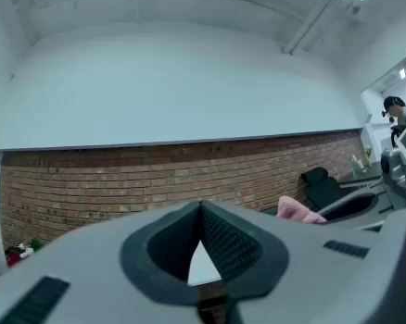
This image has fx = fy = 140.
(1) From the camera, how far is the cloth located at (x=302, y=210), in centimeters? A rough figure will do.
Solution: 13 cm.
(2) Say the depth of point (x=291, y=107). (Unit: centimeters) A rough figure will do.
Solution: 131 cm.
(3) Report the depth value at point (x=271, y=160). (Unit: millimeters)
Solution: 1292 mm.
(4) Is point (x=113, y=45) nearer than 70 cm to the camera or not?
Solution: No.
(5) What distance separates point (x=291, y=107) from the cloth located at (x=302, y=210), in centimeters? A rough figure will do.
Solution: 161 cm.
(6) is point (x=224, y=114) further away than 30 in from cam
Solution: Yes.
